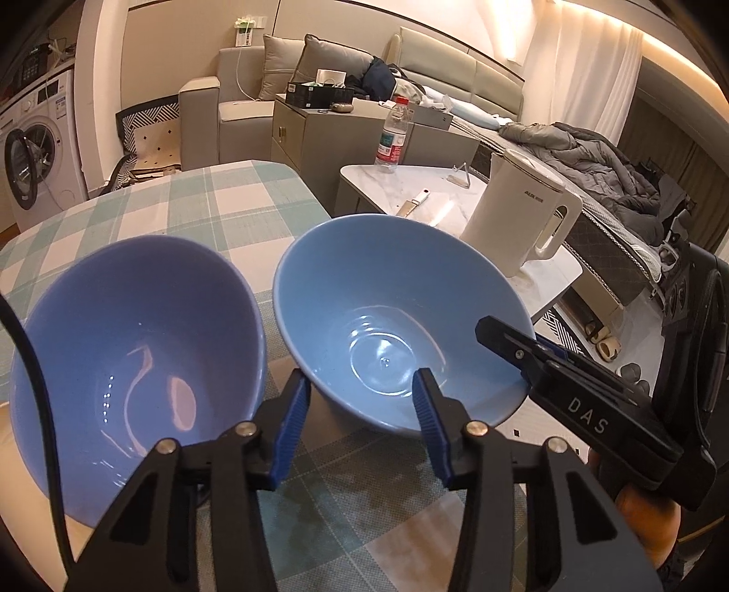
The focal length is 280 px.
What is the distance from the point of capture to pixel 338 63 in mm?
1085

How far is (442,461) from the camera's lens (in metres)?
0.069

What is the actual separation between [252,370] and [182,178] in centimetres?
42.7

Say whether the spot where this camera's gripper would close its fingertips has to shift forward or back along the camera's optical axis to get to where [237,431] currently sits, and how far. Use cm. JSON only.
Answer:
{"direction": "back", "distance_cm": 5.9}

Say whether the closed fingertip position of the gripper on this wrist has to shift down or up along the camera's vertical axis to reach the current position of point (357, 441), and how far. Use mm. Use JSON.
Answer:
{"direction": "down", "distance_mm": 64}

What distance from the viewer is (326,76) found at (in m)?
0.759

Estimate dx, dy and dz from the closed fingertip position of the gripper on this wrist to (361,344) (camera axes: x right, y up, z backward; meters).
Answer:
(0.000, 0.003, -0.076)

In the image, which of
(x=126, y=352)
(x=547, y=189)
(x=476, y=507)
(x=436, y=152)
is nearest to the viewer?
(x=476, y=507)

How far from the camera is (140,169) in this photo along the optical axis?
1208mm

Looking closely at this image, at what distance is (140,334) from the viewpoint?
0.156m

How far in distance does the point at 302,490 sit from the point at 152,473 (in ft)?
0.416

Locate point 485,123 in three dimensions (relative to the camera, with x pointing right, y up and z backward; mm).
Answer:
(971, 1415, -1717)

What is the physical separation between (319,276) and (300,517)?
164 mm

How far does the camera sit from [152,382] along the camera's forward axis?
0.509ft

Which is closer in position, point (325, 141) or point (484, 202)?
point (484, 202)

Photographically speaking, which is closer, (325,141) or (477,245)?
(477,245)

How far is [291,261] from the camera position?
16.2 centimetres

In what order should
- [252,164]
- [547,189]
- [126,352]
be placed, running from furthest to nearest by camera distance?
[252,164] → [547,189] → [126,352]

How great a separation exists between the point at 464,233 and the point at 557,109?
2.969 m

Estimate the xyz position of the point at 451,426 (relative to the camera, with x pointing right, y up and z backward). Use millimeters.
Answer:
(28, -39, -79)

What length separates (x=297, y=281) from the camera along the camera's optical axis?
0.168 meters

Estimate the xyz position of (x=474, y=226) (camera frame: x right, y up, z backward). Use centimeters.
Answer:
(22.1, 15.1, -50.7)

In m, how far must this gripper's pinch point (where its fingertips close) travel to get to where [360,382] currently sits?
0.059

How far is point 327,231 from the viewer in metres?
0.190

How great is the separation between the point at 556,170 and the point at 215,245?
202.3 centimetres

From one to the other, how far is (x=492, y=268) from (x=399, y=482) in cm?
17.3
